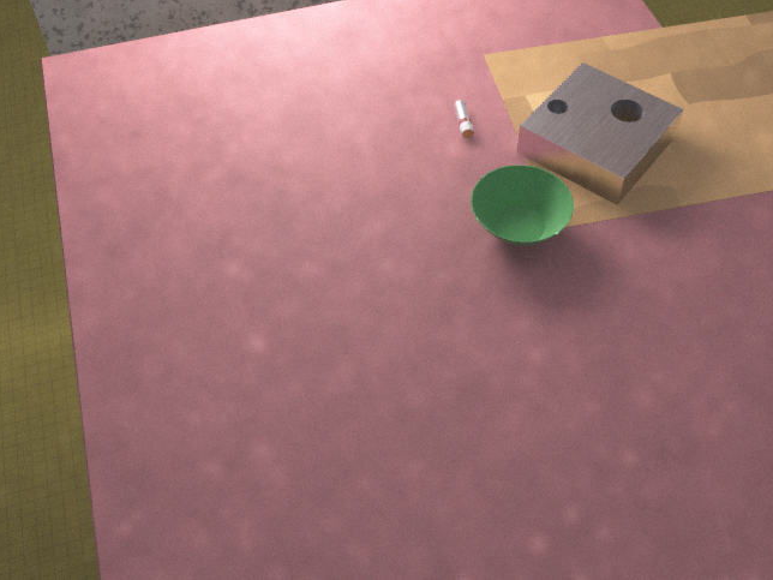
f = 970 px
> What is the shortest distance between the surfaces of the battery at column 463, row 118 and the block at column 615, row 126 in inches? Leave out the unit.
2.1
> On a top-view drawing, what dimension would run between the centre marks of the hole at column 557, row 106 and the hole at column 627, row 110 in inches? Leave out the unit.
3.1
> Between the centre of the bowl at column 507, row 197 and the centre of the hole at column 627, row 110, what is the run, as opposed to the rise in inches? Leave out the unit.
7.3
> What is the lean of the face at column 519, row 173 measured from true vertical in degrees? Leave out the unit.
30
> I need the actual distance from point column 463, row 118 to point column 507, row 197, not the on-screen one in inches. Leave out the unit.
5.1
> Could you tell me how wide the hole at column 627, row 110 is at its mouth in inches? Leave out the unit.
1.5
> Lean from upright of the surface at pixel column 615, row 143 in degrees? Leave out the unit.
90
